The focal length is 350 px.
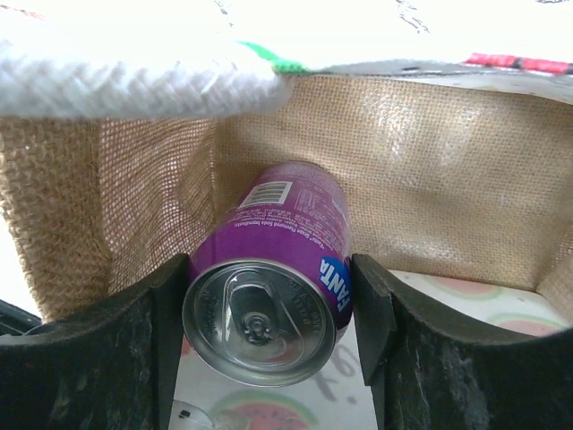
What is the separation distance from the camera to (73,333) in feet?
0.231

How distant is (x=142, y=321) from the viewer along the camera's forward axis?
0.091 metres

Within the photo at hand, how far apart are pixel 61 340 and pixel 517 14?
222 mm

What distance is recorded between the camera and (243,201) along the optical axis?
0.156 meters

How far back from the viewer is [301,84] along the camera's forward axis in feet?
0.625

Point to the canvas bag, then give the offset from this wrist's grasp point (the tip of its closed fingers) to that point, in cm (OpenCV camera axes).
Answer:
(430, 207), offset (9.2, -2.4, 6.1)

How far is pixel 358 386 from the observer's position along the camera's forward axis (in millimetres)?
152

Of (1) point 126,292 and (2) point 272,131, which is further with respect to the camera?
(2) point 272,131

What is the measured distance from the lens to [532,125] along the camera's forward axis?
0.593 ft

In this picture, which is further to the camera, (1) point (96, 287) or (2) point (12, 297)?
(2) point (12, 297)

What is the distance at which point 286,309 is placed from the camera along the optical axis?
4.63 inches

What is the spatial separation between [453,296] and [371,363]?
11.8 cm

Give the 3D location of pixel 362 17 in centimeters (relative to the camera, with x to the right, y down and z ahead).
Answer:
(3.8, -10.3, 18.0)

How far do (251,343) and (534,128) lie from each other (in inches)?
6.96

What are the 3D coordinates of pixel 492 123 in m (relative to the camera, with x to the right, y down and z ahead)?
(0.108, -0.049, 0.184)

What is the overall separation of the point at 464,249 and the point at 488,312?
0.134ft

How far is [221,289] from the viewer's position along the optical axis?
0.386ft
